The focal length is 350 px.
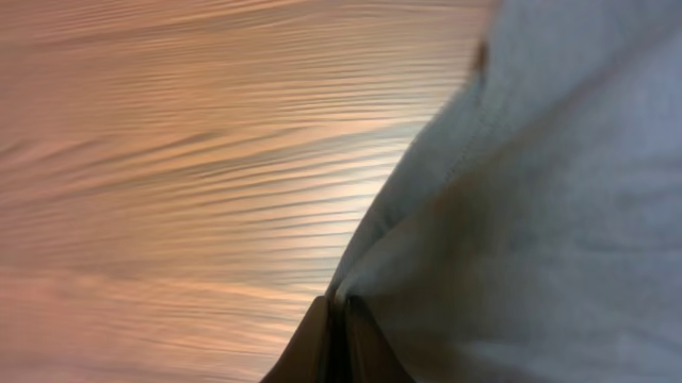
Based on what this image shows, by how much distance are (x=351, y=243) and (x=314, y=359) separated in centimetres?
19.5

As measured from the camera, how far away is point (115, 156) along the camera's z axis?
297 mm

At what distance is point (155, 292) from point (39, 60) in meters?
0.240

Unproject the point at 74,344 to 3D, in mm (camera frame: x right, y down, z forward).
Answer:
(-231, 135, 299)

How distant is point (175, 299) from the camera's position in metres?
0.282

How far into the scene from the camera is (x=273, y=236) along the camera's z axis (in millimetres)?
268

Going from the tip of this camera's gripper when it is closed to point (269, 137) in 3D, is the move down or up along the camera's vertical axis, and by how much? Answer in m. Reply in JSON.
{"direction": "up", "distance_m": 0.076}

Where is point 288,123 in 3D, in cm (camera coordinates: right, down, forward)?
(-3.8, -5.1, 26.8)

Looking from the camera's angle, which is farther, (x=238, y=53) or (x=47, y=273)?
(x=47, y=273)

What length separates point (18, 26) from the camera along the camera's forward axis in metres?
0.321

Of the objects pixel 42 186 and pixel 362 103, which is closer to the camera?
pixel 362 103

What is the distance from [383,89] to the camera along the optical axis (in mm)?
255

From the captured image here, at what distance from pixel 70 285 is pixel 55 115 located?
0.504 ft

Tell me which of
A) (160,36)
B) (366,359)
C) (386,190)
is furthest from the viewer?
(160,36)

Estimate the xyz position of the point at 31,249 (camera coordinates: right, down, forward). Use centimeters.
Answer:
(-27.8, 5.4, 31.1)

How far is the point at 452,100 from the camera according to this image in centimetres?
24.6

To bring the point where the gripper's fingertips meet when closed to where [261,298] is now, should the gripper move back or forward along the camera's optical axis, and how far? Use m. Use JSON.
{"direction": "forward", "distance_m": 0.173}

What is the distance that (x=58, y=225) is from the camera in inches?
12.05

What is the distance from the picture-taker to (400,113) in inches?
9.93

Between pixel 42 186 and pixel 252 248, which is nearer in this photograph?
pixel 252 248

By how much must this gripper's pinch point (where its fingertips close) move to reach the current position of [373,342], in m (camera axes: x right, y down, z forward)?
(0.007, -0.005, -0.028)

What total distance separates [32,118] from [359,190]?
0.310 meters

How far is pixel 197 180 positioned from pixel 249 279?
0.091 metres

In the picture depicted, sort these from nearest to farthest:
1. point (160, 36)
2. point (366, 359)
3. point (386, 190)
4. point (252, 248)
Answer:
point (366, 359) → point (386, 190) → point (252, 248) → point (160, 36)

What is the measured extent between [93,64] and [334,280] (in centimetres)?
28.3

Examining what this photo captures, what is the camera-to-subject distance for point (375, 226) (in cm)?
24.9

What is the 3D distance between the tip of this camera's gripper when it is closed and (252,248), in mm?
189
